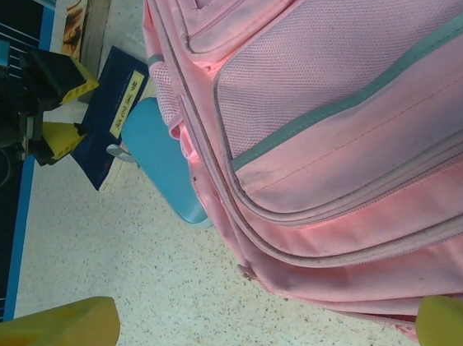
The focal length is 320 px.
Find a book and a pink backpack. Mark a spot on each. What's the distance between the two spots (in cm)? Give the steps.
Book: at (123, 78), depth ≈ 45.0 cm
Pink backpack: at (347, 124), depth ≈ 17.4 cm
Difference in the image plane ≈ 27.0 cm
Depth difference = 45.0 - 17.4 = 27.6 cm
Distance = √(difference in the image plane² + depth difference²) = √(27.0² + 27.6²) = 38.6 cm
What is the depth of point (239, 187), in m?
0.212
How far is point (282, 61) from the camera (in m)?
0.218
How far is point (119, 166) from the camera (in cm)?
44.1
